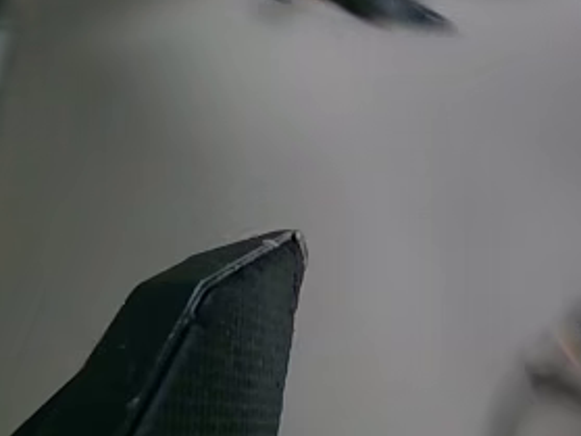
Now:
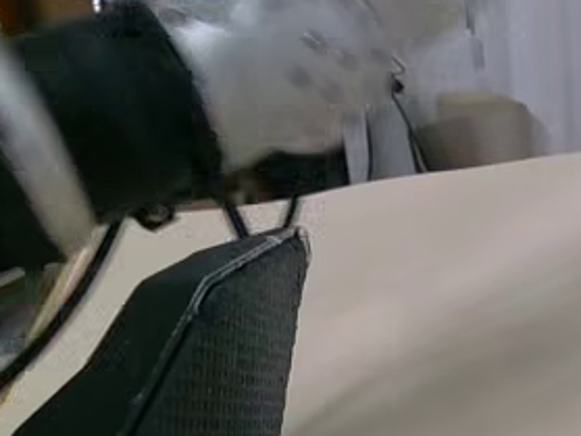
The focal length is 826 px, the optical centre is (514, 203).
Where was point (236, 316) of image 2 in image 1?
on the gripper
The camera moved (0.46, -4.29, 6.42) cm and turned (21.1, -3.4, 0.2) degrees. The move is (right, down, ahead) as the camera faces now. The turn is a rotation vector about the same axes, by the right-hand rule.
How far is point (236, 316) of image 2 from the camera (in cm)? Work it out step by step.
Same point in image 1: it moves with the camera, so can't triangulate
Depth by eye ≈ 7.9 cm
